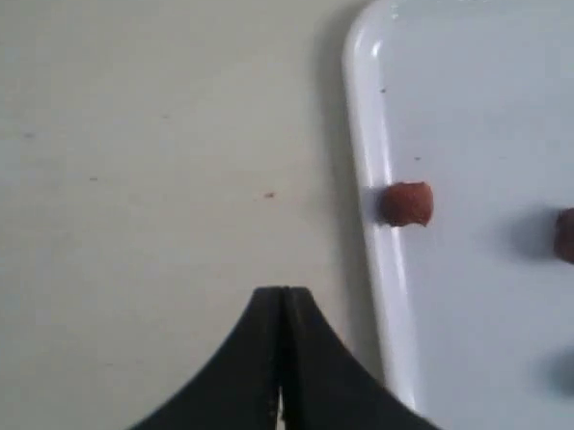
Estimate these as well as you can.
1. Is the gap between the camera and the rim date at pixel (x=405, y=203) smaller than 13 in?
yes
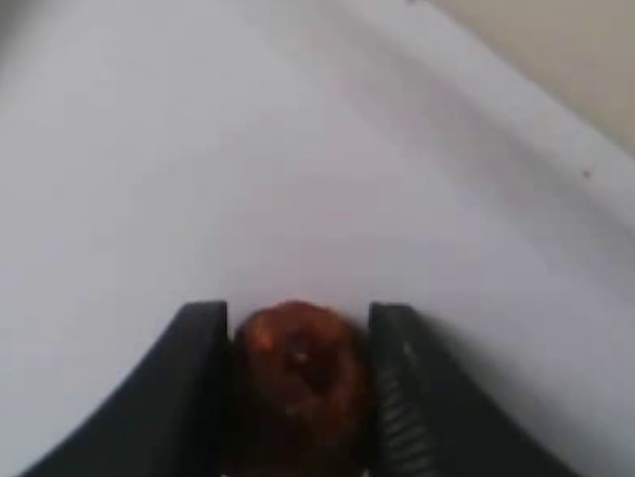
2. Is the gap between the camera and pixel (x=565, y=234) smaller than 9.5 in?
yes
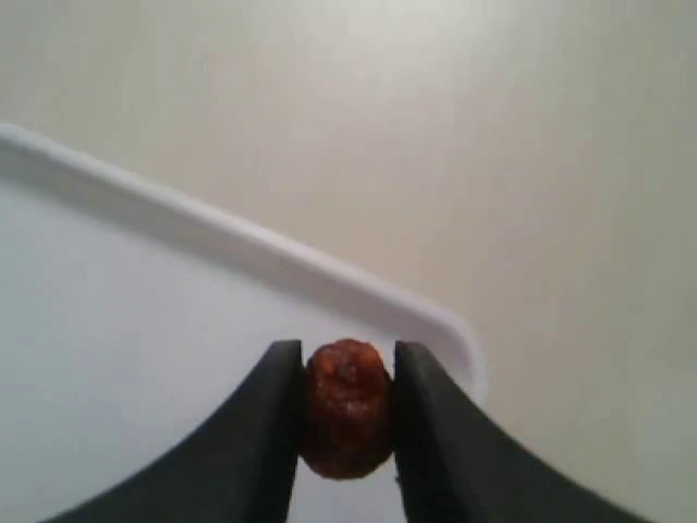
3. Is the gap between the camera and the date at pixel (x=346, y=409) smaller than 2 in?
no
